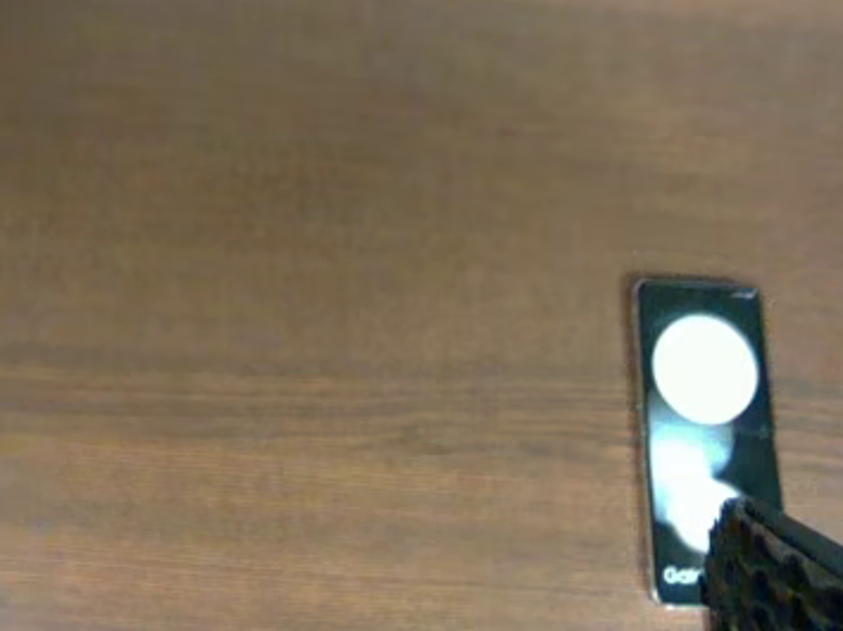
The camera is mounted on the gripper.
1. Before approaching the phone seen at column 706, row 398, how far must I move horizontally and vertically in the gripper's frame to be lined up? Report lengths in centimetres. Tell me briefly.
Move 18.3 cm to the right and 17.3 cm down.
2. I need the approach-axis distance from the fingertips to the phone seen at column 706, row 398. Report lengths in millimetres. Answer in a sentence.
The forward offset of the phone seen at column 706, row 398 from the gripper's fingertips along the gripper's axis is 265 mm.
